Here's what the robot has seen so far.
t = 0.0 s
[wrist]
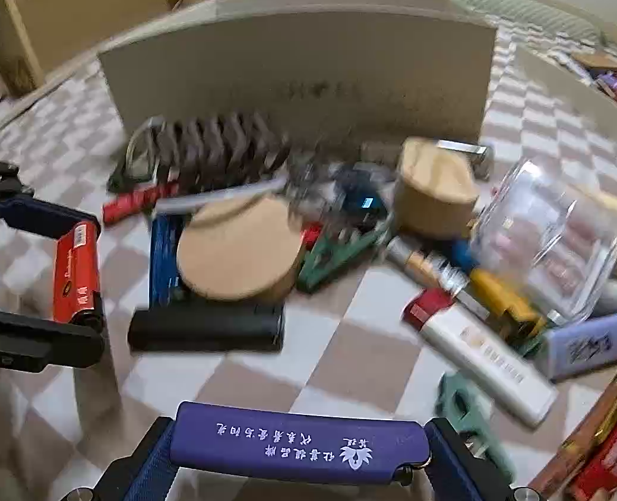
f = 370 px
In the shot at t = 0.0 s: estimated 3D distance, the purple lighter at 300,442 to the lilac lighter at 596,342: 14.8cm
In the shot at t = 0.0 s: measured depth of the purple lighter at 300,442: 9.4cm
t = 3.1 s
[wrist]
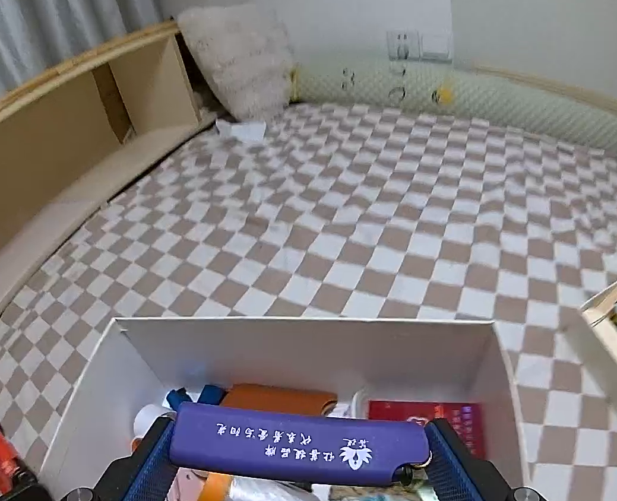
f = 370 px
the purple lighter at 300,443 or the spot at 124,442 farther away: The spot at 124,442
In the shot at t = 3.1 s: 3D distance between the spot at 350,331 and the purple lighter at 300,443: 15.7cm
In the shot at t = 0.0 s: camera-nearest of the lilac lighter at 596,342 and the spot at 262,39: The lilac lighter at 596,342
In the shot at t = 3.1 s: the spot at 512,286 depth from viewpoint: 37.6cm
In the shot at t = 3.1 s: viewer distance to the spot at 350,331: 24.7cm
